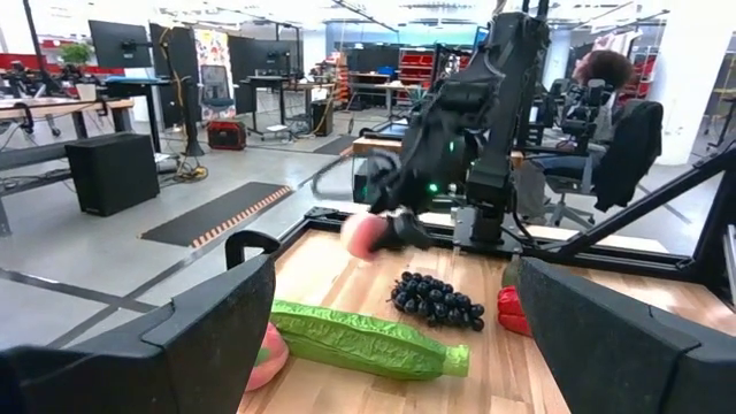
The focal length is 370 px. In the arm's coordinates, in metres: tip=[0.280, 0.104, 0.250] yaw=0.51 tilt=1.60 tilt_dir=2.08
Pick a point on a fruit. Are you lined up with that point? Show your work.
Fruit: at (336, 338)
Going straight down, the gripper lands: below the image
Error right in the image ~ -0.044 m
Error up in the image ~ 0.251 m
Image right, in the arm's axes = (cos(yaw), sin(yaw)) = (cos(0.51), sin(0.51)) = (0.873, 0.488)
Image up, in the arm's axes = (-sin(yaw), cos(yaw)) = (-0.488, 0.873)
Move = error right * image right + error up * image up = -0.044 * (0.873, 0.488) + 0.251 * (-0.488, 0.873) = (-0.161, 0.198) m
New position = tip + move = (0.280, 0.104) + (-0.161, 0.198) = (0.119, 0.302) m
Distance to move = sqrt((-0.161)**2 + 0.198**2) = 0.255 m
Lined up (within 0.02 m)? 0.255 >= 0.02, so no
